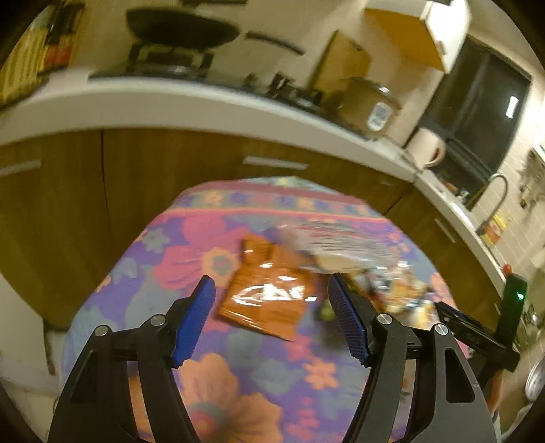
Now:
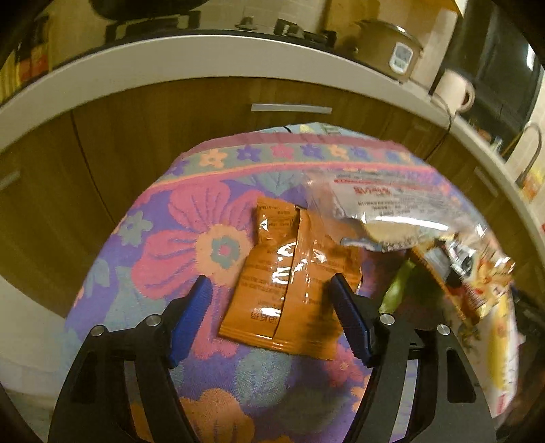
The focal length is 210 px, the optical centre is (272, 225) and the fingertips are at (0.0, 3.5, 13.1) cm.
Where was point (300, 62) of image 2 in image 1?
[288, 128]
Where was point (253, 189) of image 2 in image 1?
[242, 226]
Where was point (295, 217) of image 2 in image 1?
[270, 248]
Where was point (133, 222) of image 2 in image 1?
[155, 235]
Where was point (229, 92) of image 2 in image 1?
[228, 144]
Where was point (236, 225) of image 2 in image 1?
[229, 248]
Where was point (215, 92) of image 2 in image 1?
[219, 143]
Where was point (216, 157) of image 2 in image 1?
[216, 197]
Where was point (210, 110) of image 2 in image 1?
[213, 156]
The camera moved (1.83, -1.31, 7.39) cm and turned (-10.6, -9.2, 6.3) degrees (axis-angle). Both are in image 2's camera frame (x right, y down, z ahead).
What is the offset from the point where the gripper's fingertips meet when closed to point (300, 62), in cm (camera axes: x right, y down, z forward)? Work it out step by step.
Same point in image 1: (288, 128)
Lens distortion: too large to triangulate
Depth ≈ 21.1 cm
Right of the camera ≈ 3.7 cm
Down from the camera ≈ -21.2 cm
From the fingertips = (right, down, depth) − fingertips = (3.7, -21.2, 21.1) − (0.0, 3.5, 13.1) = (3.7, -24.7, 8.0) cm
Between the fingers? no
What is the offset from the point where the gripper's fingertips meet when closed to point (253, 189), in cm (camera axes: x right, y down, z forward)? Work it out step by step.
Same point in image 1: (242, 226)
Lens distortion: small
Without the rotation = (242, 226) rotated by (10.6, 9.2, -6.3) degrees = (274, 188)
Shift in x = 274 − 253 = 21 px
Pixels from centre = 274 − 272 = 2 px
Depth = (focal length × move right − pixels from centre × move ahead) / shift = (210 × 1.83 − 2 × 7.39) / 21 = (384.3 − 14.78) / 21 = 369.52 / 21 = 17.6 cm
Right of the camera = (x − centre x) × depth / focal length = (253 − 272) × 17.6 / 210 = -1.6 cm
Down from the camera = (y − centre y) × depth / focal length = (189 − 225) × 17.6 / 210 = -3.0 cm
From the fingertips = (right, down, depth) − fingertips = (-1.6, -3.0, 17.6) − (0.0, 3.5, 13.1) = (-1.6, -6.5, 4.5) cm
Between the fingers? no
